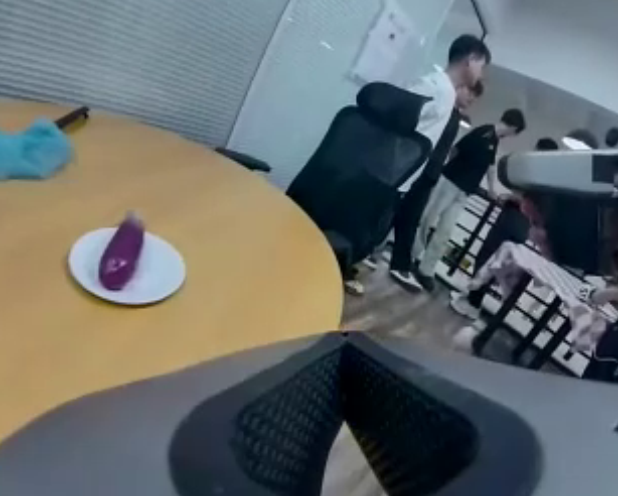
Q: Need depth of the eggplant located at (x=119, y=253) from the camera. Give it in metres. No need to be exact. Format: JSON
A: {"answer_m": 0.37}
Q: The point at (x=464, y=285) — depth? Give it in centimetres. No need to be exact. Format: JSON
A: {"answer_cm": 263}
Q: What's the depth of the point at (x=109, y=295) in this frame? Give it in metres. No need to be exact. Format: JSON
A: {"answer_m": 0.35}
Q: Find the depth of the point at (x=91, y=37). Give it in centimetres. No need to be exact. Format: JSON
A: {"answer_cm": 69}
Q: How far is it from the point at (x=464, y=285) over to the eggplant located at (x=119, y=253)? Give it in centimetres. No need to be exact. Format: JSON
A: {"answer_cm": 282}
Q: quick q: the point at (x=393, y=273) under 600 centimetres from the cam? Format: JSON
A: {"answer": true}
